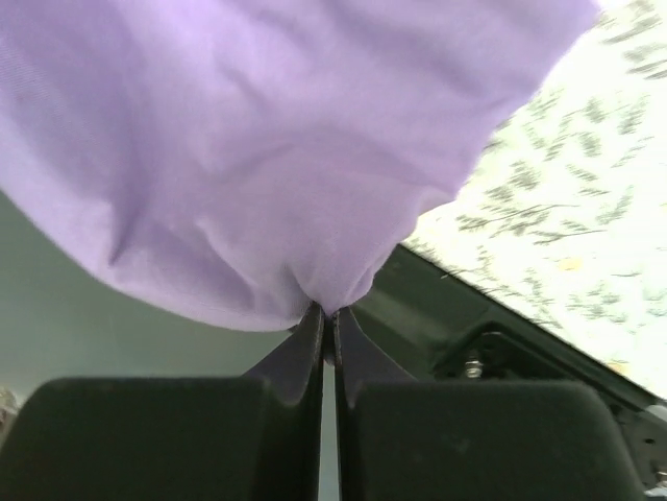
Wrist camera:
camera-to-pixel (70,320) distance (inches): 15.7
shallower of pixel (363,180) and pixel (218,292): pixel (218,292)
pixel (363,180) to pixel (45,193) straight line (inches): 4.8
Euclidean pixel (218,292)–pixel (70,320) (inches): 13.1
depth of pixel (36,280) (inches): 14.8
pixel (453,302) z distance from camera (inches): 10.5
